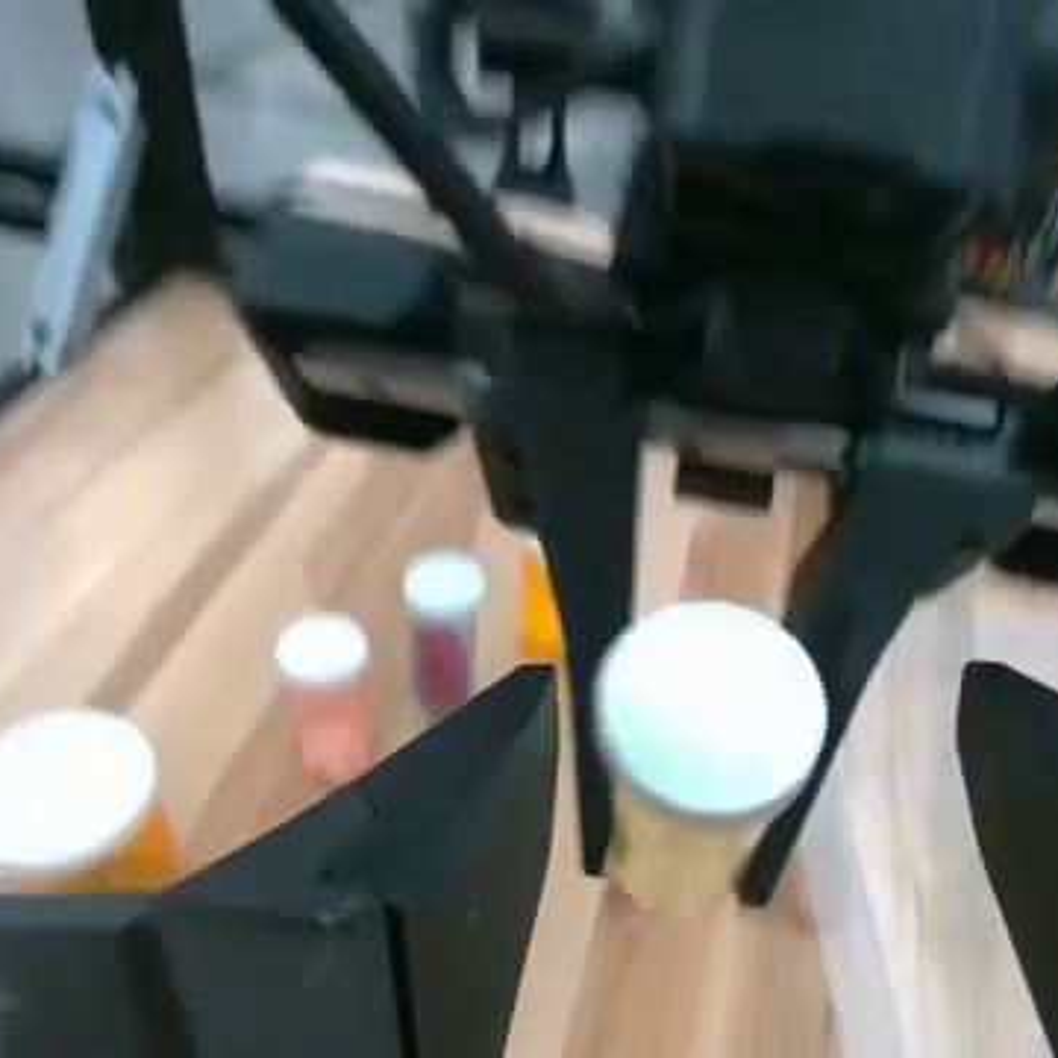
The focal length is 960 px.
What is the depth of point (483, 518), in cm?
43.2
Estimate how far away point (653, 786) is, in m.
0.107
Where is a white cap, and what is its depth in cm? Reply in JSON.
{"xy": [712, 703], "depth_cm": 11.1}
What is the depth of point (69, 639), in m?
0.351
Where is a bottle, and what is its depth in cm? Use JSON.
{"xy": [321, 650], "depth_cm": 28.8}
